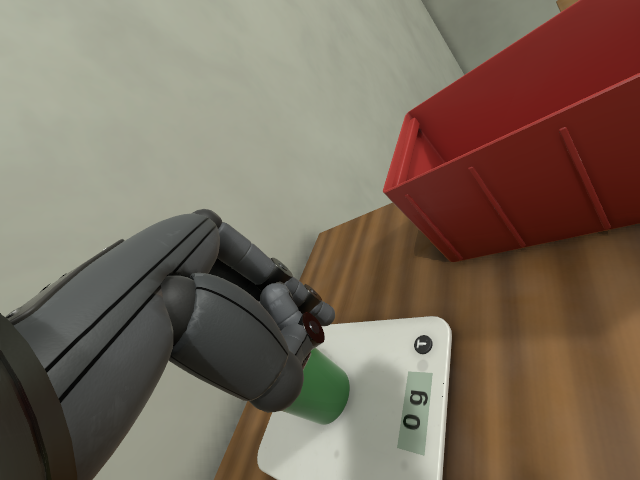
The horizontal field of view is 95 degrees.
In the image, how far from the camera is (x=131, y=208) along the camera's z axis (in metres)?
0.430

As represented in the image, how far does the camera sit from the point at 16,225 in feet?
1.133

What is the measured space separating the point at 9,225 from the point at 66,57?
0.260m

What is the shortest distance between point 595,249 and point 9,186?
60.5 cm

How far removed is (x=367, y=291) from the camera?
40.6 centimetres

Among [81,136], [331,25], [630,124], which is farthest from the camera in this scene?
[331,25]

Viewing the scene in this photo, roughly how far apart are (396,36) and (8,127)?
4.641ft

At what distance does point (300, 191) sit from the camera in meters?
0.667

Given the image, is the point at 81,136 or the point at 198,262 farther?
the point at 81,136

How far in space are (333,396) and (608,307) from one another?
22.9 centimetres

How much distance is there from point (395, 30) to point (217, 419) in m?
1.570

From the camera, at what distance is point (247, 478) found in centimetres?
35.0

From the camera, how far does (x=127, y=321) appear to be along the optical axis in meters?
0.060

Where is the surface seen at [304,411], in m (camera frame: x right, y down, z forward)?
(-0.014, 0.158, 0.272)

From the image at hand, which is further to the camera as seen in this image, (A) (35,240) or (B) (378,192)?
(B) (378,192)

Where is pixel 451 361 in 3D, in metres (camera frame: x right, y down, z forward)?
(0.118, 0.109, 0.265)

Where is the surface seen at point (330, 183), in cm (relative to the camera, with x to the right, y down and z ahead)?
(2.6, -14.2, 74.4)

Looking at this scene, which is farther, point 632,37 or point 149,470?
point 149,470

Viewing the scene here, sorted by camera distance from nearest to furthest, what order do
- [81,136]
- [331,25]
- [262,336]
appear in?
1. [262,336]
2. [81,136]
3. [331,25]

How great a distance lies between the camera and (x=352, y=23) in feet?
3.469

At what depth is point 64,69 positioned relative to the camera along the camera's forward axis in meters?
0.420

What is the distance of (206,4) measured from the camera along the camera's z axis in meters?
0.627

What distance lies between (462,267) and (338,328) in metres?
0.163
